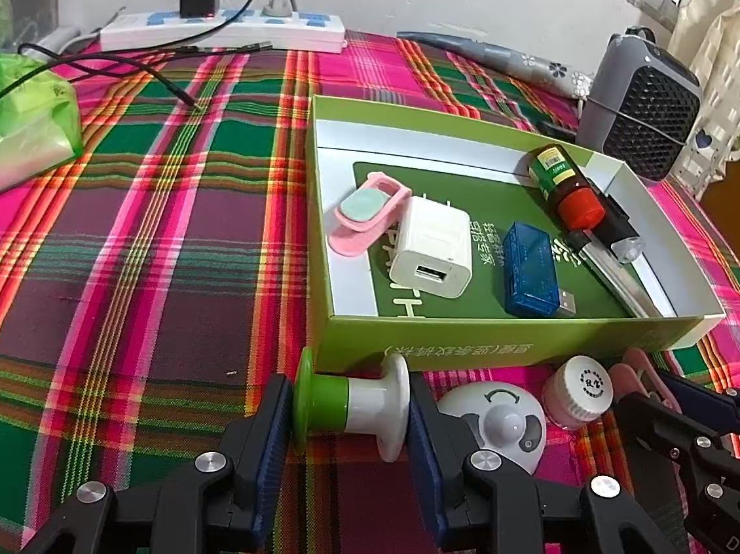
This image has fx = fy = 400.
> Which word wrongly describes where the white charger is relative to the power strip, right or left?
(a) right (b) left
b
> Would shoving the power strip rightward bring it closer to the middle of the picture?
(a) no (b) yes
b
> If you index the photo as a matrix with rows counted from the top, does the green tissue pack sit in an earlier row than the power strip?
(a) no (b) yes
a
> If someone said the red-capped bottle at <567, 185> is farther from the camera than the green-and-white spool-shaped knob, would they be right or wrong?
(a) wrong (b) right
b
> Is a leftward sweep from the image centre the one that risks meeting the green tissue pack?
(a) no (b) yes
b
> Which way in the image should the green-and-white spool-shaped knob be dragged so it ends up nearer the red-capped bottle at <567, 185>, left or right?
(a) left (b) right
b
